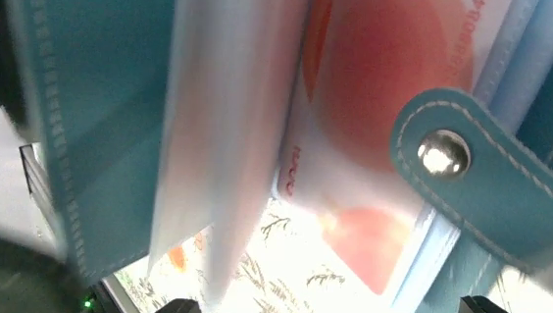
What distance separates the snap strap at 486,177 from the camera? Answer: 7.4 cm
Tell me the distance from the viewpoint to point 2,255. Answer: 7.3 cm
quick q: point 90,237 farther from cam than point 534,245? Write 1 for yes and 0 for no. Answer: 1
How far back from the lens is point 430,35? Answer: 8.4 cm
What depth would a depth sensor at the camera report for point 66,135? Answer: 8.8 cm
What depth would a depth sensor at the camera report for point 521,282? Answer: 9.6 cm
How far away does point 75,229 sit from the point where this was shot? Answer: 9.7 cm
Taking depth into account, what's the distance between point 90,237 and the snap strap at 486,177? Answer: 8.7 cm
